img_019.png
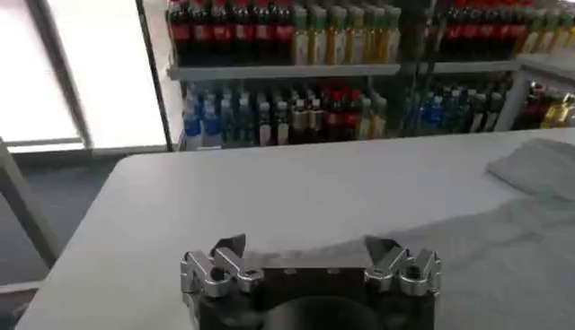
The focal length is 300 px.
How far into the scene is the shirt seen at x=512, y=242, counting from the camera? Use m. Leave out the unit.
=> 0.284
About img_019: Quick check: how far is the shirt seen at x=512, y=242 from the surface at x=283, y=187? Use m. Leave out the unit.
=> 0.238
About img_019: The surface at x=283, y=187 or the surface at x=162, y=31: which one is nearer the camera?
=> surface at x=283, y=187
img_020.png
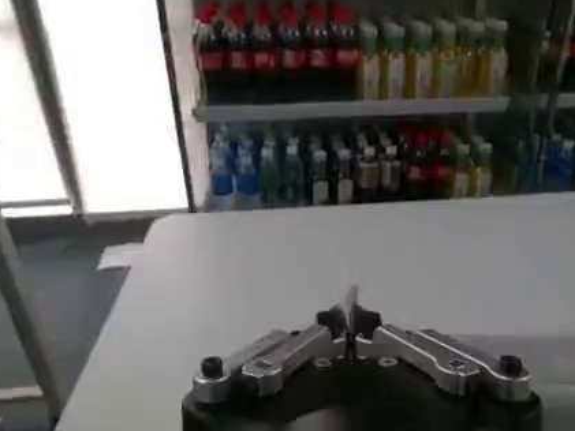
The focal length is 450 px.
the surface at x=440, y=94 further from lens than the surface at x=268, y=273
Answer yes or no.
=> yes
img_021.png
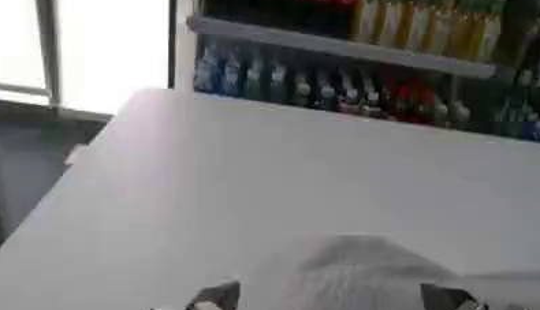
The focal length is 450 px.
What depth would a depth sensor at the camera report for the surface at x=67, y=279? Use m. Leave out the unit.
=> 0.279
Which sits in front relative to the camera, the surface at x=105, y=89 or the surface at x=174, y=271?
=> surface at x=174, y=271
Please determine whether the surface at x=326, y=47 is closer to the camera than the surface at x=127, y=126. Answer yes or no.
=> no
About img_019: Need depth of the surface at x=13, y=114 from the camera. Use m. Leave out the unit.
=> 1.649
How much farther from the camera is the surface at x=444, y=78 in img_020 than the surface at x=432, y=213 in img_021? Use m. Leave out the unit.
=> 0.819
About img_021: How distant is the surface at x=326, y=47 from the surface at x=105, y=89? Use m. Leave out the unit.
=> 1.144
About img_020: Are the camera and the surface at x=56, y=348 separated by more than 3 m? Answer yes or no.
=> no
